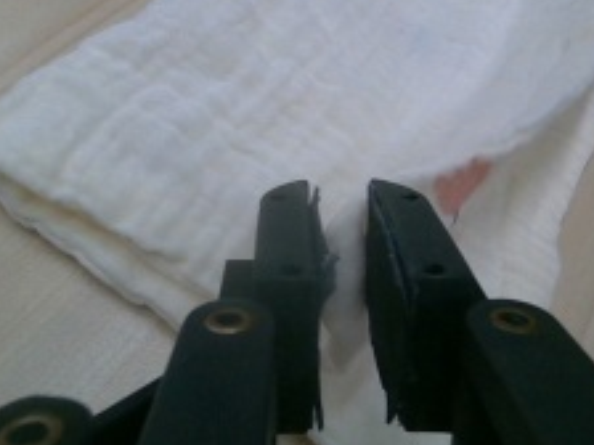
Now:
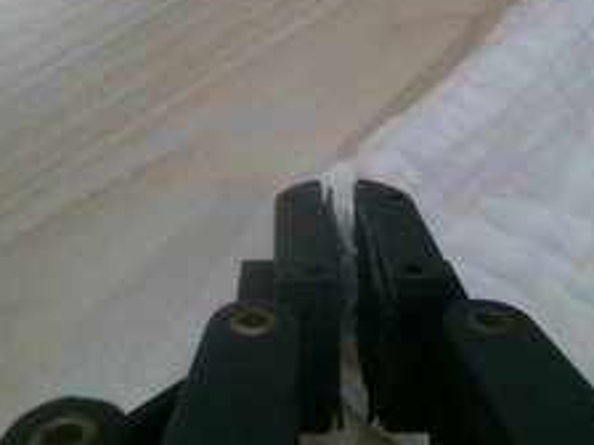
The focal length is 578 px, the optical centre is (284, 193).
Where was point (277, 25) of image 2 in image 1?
out of view
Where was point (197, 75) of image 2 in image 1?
out of view
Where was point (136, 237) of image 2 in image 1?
out of view
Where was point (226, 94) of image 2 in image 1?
out of view
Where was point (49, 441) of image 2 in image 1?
on the gripper
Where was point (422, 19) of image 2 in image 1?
out of view
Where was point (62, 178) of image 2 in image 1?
out of view
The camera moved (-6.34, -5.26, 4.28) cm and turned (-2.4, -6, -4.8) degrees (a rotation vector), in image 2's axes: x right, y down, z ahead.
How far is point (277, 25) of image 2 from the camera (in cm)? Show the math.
Match in image 1: out of view, so can't triangulate
Estimated depth ≈ 14.8 cm
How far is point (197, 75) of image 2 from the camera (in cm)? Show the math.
Match in image 1: out of view, so can't triangulate
Estimated depth ≈ 13.6 cm
